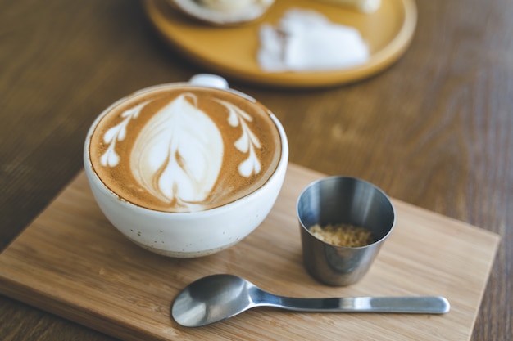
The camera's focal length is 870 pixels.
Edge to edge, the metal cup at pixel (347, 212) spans 5 cm.
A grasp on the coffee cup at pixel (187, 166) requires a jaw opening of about 10 cm.
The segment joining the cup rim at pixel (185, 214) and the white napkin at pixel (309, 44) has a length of 28 cm.
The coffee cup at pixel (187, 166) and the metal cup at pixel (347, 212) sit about 10 cm from each other.
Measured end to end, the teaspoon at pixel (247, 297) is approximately 14 cm.
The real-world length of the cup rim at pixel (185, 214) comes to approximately 10 cm.
